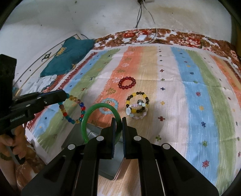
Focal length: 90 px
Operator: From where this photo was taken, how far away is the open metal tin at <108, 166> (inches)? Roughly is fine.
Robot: approx. 7 inches
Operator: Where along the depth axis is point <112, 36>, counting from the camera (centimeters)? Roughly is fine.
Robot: approx. 89 centimeters
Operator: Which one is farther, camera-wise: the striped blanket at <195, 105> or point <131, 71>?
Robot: point <131, 71>
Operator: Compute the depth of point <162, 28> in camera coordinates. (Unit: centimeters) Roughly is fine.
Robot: approx. 66 centimeters
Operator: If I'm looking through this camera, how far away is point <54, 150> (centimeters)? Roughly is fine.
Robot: approx. 22 centimeters
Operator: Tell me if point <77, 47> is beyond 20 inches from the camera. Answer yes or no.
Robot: yes
